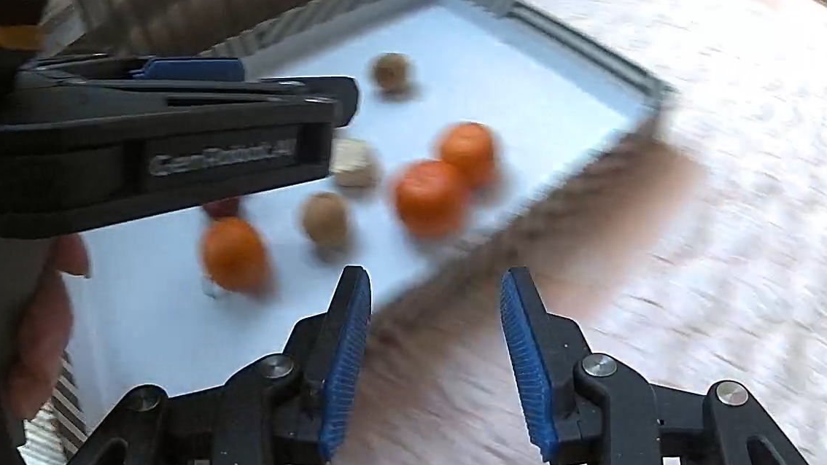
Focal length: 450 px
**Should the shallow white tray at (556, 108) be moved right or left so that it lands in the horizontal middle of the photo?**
left

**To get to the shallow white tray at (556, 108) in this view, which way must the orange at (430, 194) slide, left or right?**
right

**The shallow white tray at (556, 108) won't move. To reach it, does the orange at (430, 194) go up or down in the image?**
up

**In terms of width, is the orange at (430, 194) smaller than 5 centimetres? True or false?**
True.

